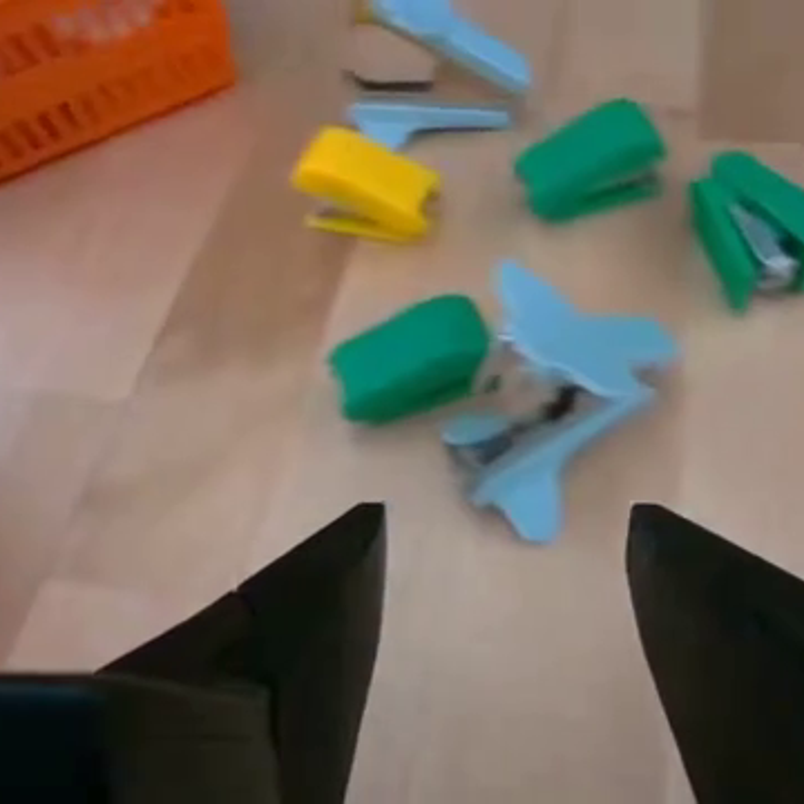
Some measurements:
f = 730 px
Suppose the photo fades out column by column, beginning on the left. Is the light blue staple remover at pixel (561, 405) gone before the middle of the picture? Format: JSON
Answer: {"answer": "no"}
Measured horizontally, which is nearer the left border of the photo: the light blue staple remover at pixel (561, 405) or the small green stapler at pixel (412, 360)? Format: JSON
Answer: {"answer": "the small green stapler"}
